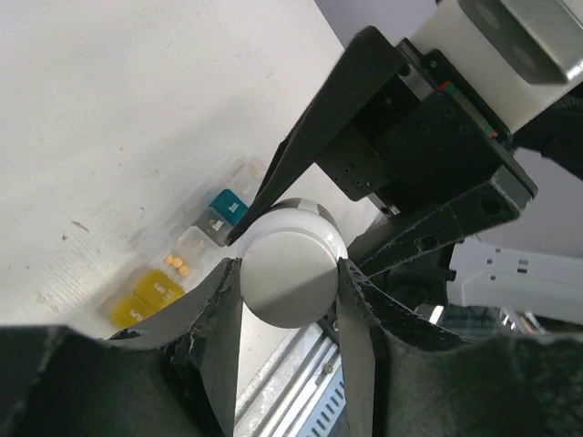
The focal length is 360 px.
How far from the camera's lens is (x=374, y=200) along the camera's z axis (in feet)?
0.735

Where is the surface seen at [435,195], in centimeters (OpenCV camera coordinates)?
(7.2, -1.3, 17.7)

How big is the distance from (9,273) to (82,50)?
22.2 cm

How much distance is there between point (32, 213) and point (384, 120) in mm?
298

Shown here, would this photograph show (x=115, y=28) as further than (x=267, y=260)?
Yes

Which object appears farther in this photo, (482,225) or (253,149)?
(253,149)

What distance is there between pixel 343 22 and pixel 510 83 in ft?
1.758

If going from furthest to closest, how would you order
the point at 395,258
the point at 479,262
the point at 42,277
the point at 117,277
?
the point at 479,262, the point at 117,277, the point at 42,277, the point at 395,258

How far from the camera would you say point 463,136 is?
148 mm

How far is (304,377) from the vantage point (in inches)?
16.76

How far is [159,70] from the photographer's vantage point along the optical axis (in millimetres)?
392

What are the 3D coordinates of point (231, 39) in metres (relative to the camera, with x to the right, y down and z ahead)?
(-0.077, -0.235, 0.457)

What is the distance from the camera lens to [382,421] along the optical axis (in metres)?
0.067

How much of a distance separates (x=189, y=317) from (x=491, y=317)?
0.765 m

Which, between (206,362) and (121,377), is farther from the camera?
(206,362)

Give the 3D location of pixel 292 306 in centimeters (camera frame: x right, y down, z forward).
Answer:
(0.0, 3.2, 13.8)

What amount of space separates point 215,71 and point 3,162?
9.56 inches

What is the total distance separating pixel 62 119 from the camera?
328mm

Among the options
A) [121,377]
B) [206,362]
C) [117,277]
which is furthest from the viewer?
[117,277]

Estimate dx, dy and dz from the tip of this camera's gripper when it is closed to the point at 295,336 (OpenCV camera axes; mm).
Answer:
(4, 119, 279)

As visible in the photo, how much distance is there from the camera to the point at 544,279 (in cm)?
33.3

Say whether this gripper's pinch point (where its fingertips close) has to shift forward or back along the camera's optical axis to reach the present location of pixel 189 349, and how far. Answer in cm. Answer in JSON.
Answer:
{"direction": "back", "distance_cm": 8.7}

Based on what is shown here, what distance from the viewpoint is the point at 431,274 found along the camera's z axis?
0.378m

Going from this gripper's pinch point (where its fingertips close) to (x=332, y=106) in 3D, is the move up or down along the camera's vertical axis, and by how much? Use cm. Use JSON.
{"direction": "up", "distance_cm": 6.9}

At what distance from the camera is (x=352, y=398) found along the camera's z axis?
9.0cm

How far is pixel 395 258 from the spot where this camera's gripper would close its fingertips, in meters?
0.057

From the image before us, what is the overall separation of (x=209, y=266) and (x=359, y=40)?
279 mm
